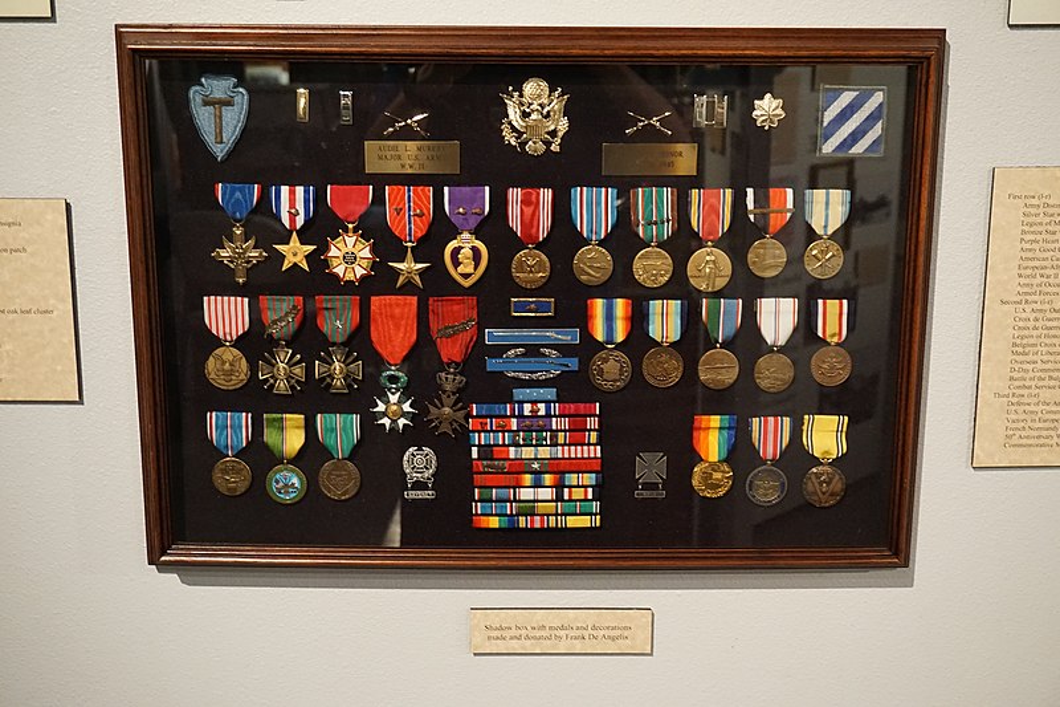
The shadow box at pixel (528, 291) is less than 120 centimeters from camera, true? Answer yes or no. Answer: yes
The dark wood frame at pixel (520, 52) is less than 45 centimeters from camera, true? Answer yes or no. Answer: no
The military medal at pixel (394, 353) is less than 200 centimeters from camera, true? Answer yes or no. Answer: yes
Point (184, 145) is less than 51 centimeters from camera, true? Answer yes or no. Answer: no
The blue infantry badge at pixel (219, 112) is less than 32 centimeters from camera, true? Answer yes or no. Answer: no
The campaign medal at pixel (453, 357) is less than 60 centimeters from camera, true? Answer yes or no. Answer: no
